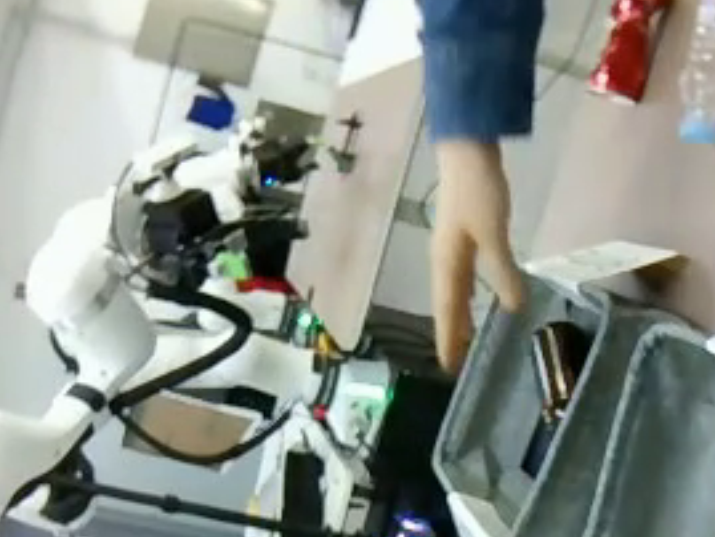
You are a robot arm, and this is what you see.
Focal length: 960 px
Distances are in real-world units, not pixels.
The estimated distance from pixel (349, 330) to pixel (381, 461) is 1 foot.
The estimated distance from pixel (365, 123) to pixel (684, 27) is 5 feet.
The estimated distance from pixel (671, 81) to pixel (272, 352) is 4 feet.
From the look of it, pixel (349, 330) is 7 feet from the camera.
The image puts pixel (365, 123) at a depth of 8 feet.
